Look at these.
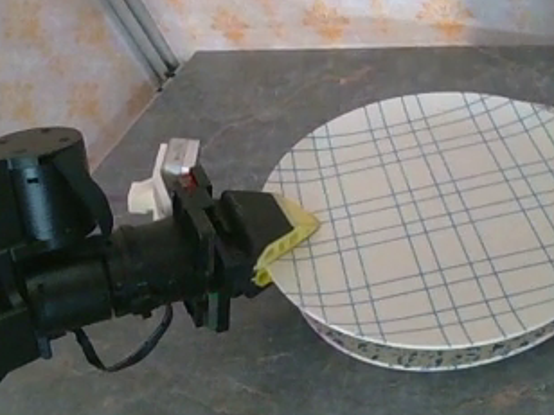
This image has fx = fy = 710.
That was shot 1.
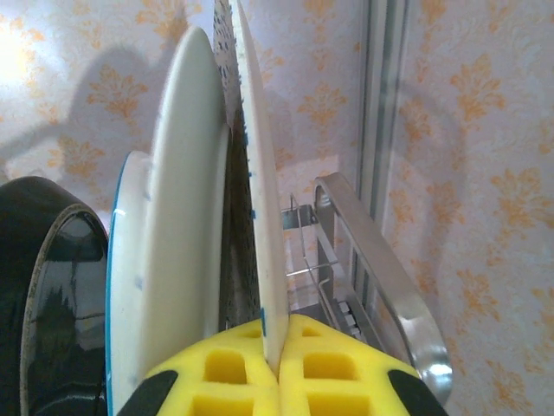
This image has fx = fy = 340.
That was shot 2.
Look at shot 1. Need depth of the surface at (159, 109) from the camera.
Depth: 33.6 in.
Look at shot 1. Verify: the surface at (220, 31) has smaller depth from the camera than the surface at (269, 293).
No.
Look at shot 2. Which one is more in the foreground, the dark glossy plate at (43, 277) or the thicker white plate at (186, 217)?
The thicker white plate, it seems.
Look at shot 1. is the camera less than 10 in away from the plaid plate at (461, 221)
No.
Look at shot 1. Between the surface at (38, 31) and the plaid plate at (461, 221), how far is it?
It comes to 22.3 in.
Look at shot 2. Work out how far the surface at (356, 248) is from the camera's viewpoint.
Its depth is about 9.4 in.
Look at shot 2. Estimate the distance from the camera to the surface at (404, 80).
14.2 in, roughly.
